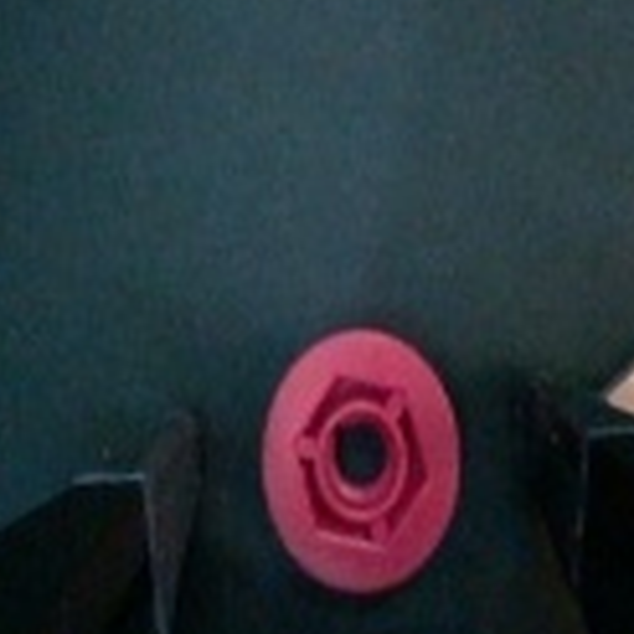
Depth estimate for the spot at pixel (x=28, y=306), please. (Unit: cm) No need to be exact.
It's about 13 centimeters away.

What's the distance to the spot at pixel (x=548, y=203) from the camera position in cm? No need to be exact.
Estimated at 13 centimeters.

Not the pixel distance, the real one: how far is the spot at pixel (x=121, y=146) from the spot at pixel (x=2, y=389) in cm? No need to be exact.
Straight line: 4 centimeters.

Give me the depth of the spot at pixel (x=2, y=389). (Unit: cm) No need to be exact.
13 centimeters from the camera.

What's the straight distance from the spot at pixel (x=610, y=157) over to the spot at pixel (x=409, y=239) in cm? No need to be exact.
Around 3 centimeters.

